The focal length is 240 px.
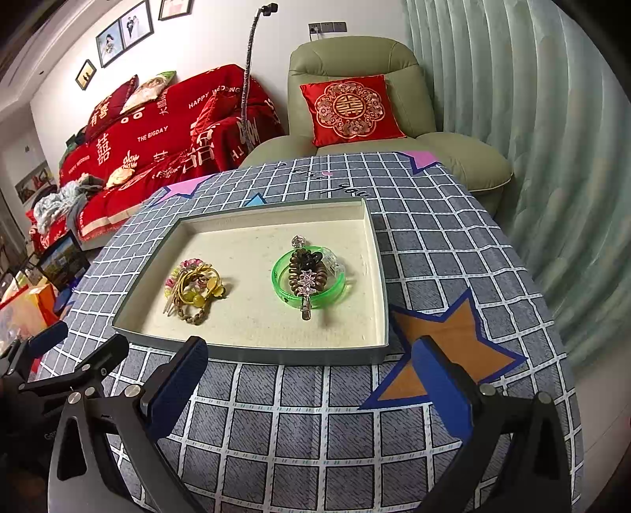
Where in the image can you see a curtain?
(532, 118)

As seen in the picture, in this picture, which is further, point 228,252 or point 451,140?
point 451,140

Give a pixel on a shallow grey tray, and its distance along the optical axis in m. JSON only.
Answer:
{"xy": [252, 351], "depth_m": 0.179}

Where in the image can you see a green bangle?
(325, 300)

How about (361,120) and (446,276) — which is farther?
(361,120)

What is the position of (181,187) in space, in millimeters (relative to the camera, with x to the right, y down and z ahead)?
(-348, -225, 569)

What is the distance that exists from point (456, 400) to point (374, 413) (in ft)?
0.377

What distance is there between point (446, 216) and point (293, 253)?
0.240 meters

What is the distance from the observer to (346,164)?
19.00 inches

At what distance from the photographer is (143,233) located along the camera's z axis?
16.59 inches

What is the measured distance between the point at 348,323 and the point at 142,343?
225mm

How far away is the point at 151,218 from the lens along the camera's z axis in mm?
468

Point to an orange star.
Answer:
(445, 347)

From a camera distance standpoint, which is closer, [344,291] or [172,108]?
[344,291]

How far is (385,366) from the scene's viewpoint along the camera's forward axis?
184mm

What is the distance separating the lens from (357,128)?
35.47 inches

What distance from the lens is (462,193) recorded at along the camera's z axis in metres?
0.348

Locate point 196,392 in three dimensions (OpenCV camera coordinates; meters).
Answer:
(-0.103, 0.112, 0.185)

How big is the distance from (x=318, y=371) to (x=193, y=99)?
5.834 ft

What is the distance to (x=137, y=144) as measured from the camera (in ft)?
4.379

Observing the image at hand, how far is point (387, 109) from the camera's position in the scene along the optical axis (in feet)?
2.906
